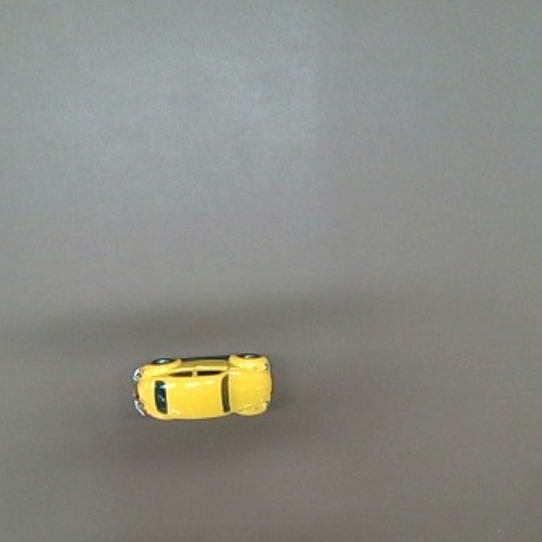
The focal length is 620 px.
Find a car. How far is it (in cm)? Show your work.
Position in the image: (203, 387)
Edges: (134, 392), (273, 383)
Size in pixels = sqrt((273 - 134)^2 + (392 - 383)^2) = 139 px
Physical size ≈ 11.0 cm
Depth = focal length * physical size / size in pixels = 620 * 11.0 / 139 = 49.1 cm
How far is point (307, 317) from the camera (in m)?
0.498
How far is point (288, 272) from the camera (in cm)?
49.0
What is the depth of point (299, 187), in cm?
47.6
